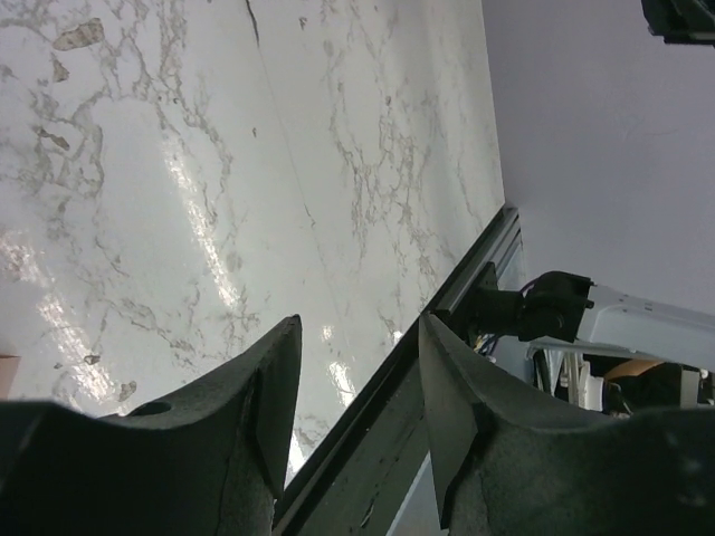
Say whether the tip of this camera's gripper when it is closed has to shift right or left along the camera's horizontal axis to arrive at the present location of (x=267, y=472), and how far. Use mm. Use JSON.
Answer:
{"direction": "left", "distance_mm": 19}

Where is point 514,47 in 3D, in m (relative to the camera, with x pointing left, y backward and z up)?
(-0.246, -0.712, 0.365)

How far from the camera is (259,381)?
0.296 feet

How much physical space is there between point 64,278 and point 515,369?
0.798 m

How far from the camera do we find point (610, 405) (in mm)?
1434

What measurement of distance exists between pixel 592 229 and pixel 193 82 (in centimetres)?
75.4

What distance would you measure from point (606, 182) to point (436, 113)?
400 millimetres

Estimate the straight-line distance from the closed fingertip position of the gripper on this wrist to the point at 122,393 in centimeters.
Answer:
14.2

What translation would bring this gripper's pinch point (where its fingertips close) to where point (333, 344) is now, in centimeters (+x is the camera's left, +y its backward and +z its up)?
(2.3, -21.1, -4.3)

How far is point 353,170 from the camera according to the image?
1.243 feet

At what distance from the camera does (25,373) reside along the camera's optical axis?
180 mm

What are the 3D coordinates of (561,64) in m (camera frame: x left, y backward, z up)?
(-0.316, -0.694, 0.329)

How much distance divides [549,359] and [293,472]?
861 millimetres

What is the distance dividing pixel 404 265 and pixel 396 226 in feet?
0.144

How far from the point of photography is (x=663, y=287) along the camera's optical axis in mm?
784

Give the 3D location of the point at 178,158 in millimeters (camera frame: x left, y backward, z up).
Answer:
(102, -238, 61)

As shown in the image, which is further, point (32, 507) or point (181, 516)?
point (181, 516)

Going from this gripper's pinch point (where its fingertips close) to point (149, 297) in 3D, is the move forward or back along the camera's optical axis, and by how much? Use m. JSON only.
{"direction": "forward", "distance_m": 0.076}

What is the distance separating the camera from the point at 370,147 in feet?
1.316

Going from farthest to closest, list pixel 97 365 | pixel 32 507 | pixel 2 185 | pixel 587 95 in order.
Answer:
pixel 587 95 > pixel 97 365 > pixel 2 185 > pixel 32 507

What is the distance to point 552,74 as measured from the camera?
707mm

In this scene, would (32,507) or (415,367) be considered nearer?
(32,507)

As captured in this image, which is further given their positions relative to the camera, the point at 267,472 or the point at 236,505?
the point at 267,472

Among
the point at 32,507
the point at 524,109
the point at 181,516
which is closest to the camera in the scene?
the point at 32,507

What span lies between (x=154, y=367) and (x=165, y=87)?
14.9 cm

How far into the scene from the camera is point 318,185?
13.39 inches

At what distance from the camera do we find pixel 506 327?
58.6cm
